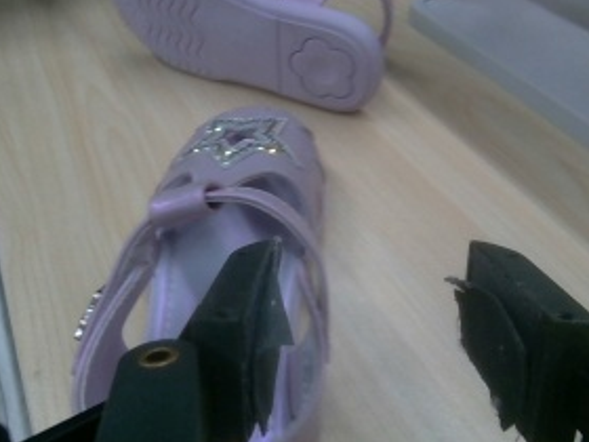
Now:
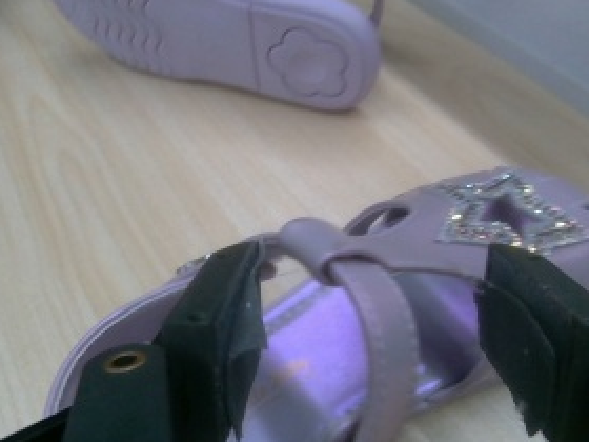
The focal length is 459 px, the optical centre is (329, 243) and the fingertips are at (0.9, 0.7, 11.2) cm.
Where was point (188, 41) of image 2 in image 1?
[224, 45]
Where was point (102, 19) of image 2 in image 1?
[155, 25]
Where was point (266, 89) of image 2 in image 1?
[286, 90]
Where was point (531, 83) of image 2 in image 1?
[517, 101]
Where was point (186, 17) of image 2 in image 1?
[225, 25]
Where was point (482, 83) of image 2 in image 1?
[474, 98]
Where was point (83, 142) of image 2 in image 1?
[128, 122]
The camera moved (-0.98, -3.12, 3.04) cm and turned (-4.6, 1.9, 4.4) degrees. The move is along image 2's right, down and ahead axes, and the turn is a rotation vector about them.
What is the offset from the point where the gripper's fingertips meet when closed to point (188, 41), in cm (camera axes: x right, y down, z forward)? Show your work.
Match in image 1: (224, 45)
Lens distortion: small
With the camera's turn undone = (224, 45) rotated by (4.6, -1.9, -4.4) degrees = (186, 7)
Shift in y = 7 − 41 = -34 px
Pixels from centre = 7 − 243 = -236 px
Depth = (focal length × move down − pixels from centre × move ahead) ÷ shift = (459 × (-3.12) − (-236) × 3.04) ÷ (-34) = (-1432.08 − (-717.44)) ÷ (-34) = -714.64 ÷ (-34) = 21.0 cm
Right of the camera ≈ -6.5 cm
Down from the camera ≈ -9.4 cm
From the fingertips = (right, down, depth) − fingertips = (-6.5, -9.4, 21.0) − (0.9, 0.7, 11.2) = (-7.4, -10.1, 9.8) cm
If I closed now, would that point be between the fingertips? no
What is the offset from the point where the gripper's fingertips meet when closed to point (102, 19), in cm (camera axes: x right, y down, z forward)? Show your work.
Match in image 1: (155, 25)
Lens distortion: small
With the camera's turn undone = (155, 25) rotated by (4.6, -1.9, -4.4) degrees = (111, -10)
Shift in y = -10 − 19 = -29 px
Pixels from centre = -10 − 243 = -253 px
Depth = (focal length × move down − pixels from centre × move ahead) ÷ shift = (459 × (-3.12) − (-253) × 3.04) ÷ (-29) = (-1432.08 − (-769.12)) ÷ (-29) = -662.96 ÷ (-29) = 22.9 cm
Right of the camera = (x − centre x) × depth ÷ focal length = (102 − 329) × 22.9 ÷ 459 = -11.3 cm
Down from the camera = (y − centre y) × depth ÷ focal length = (19 − 243) × 22.9 ÷ 459 = -11.2 cm
From the fingertips = (right, down, depth) − fingertips = (-11.3, -11.2, 22.9) − (0.9, 0.7, 11.2) = (-12.2, -11.9, 11.7) cm
If I closed now, would that point be between the fingertips? no
